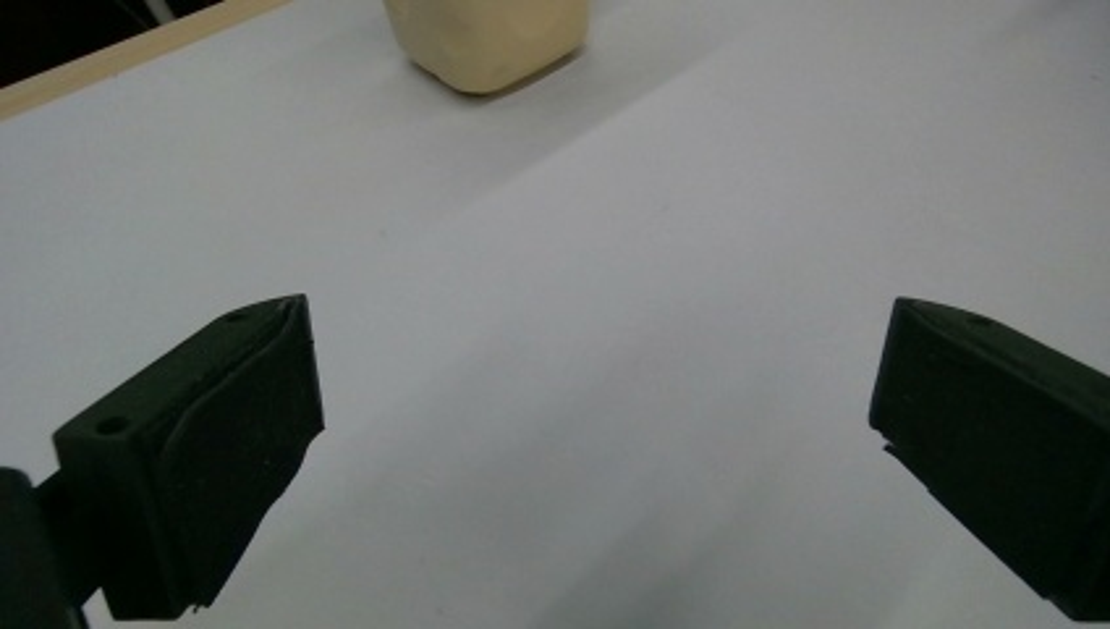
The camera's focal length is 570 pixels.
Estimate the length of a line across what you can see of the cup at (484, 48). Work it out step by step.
Physical size ~ 8.7 cm
Opposite edges: (404, 48), (579, 48)
Apparent size = 579 - 404 = 175 px
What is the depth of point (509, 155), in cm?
24.7
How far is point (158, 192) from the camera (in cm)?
25.0
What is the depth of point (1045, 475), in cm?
6.6
